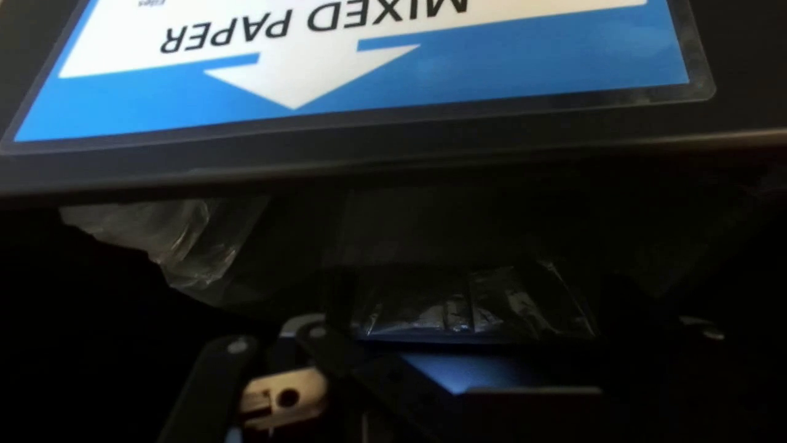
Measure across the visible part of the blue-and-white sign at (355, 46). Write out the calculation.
Real size ~ 27.1 cm
Edges: (51, 71), (671, 21)
Size in the image = sqrt((671 - 51)**2 + (71 - 21)**2) = 622 px
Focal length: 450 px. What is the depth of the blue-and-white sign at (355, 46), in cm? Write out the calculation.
Depth = focal length * real size / size in the image = 450 * 27.1 / 622 = 19.6 cm
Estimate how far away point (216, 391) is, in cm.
9.2
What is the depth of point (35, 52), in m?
0.231
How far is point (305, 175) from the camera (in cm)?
16.9
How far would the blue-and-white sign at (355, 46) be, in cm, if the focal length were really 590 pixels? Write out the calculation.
Depth = focal length * real size / size in the image = 590 * 27.1 / 622 = 25.7 cm
